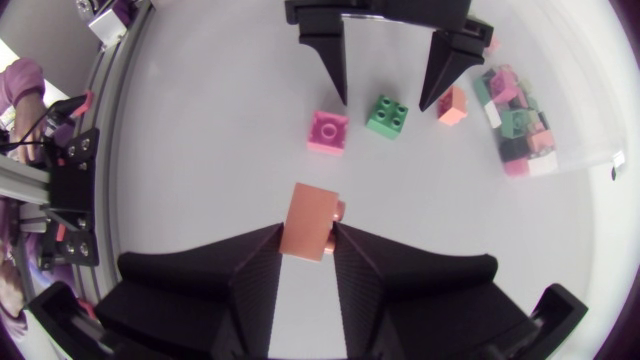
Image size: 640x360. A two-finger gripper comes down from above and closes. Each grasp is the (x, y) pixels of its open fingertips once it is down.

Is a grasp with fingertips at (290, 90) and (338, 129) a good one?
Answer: No

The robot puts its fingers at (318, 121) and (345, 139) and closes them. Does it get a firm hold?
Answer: No

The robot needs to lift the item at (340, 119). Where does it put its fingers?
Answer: [[299, 132], [355, 143]]

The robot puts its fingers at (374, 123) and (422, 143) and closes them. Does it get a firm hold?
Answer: No

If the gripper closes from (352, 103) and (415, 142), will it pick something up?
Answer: Yes

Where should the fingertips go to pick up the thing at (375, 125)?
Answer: [[361, 107], [408, 131]]

